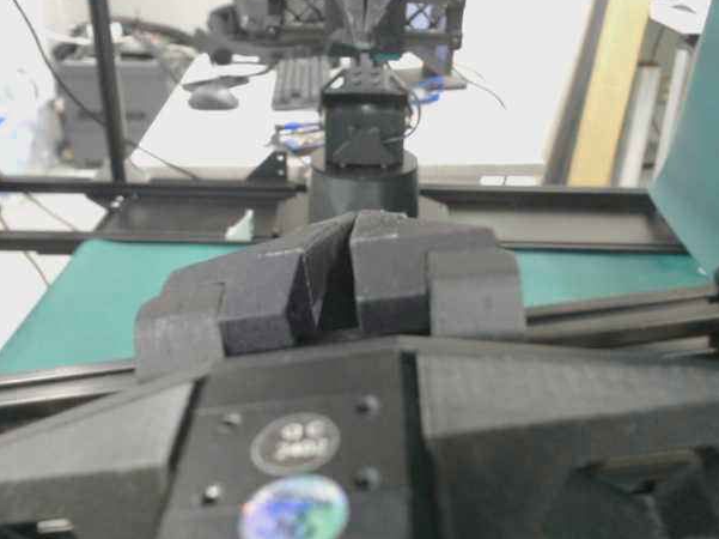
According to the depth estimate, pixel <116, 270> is 0.719 metres from the camera.
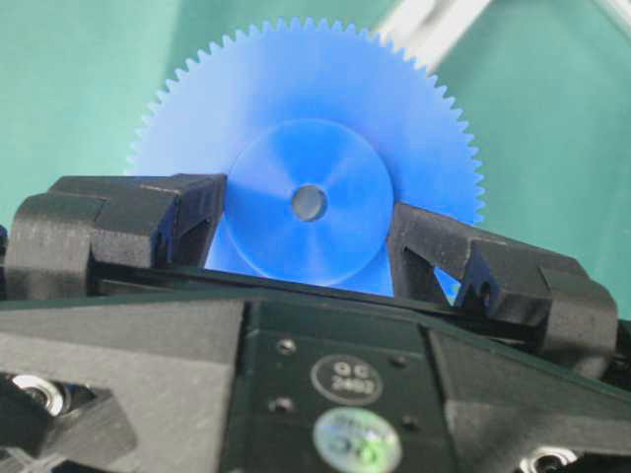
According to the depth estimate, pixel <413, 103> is 0.177 metres from the camera.
